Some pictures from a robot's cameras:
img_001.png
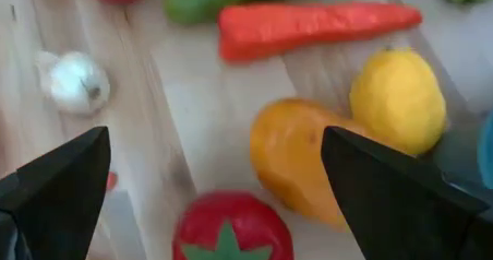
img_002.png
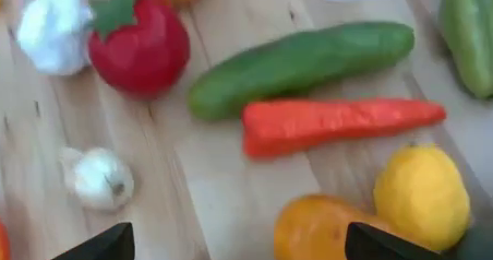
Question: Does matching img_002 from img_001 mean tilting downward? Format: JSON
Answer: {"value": "no"}

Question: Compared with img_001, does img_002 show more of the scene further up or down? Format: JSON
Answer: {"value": "up"}

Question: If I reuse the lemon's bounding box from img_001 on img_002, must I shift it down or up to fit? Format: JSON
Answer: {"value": "down"}

